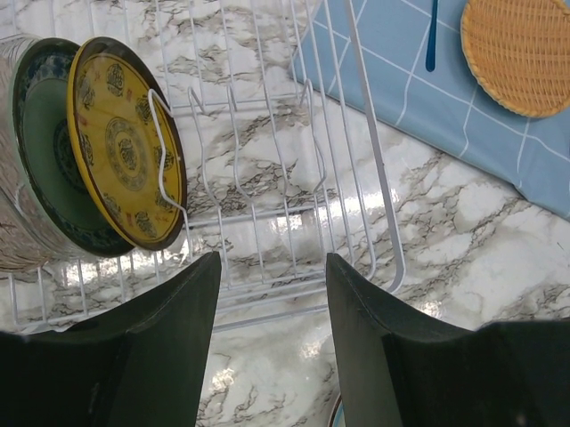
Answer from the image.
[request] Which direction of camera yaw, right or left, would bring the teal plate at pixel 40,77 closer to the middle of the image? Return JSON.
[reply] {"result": "left"}
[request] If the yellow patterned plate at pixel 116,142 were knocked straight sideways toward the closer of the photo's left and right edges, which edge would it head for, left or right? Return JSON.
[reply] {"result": "left"}
